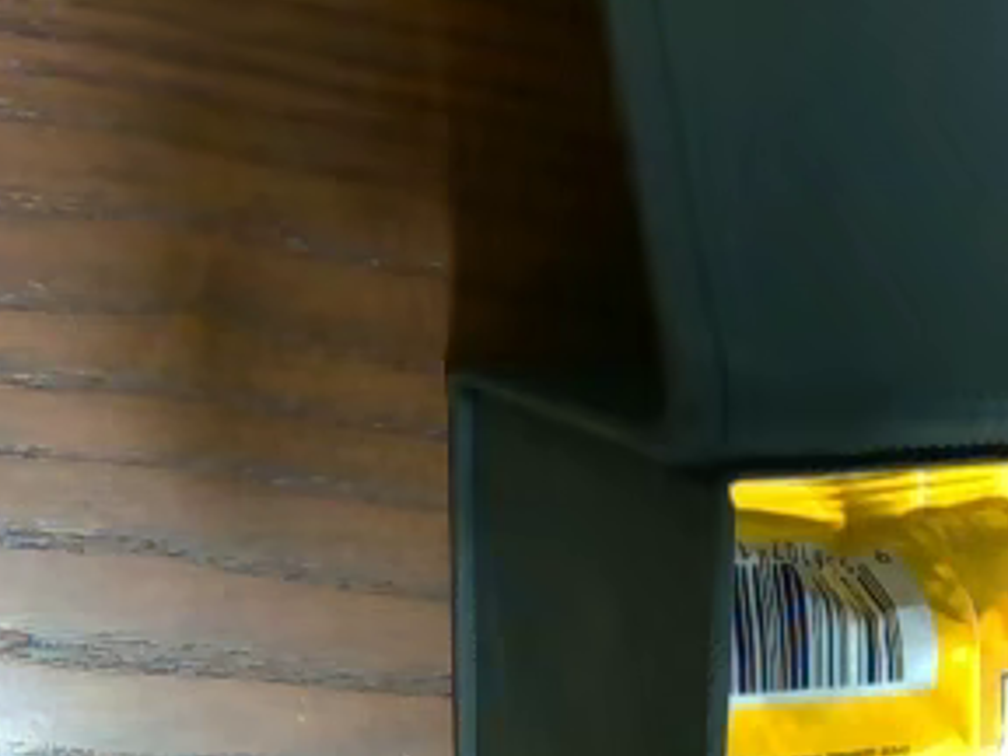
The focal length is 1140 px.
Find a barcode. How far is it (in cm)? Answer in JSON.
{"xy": [827, 607], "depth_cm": 14.4}
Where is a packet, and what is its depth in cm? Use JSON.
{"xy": [960, 600], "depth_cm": 15.2}
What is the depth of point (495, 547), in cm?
15.8
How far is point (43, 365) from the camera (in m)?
0.148
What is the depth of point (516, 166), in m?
0.162
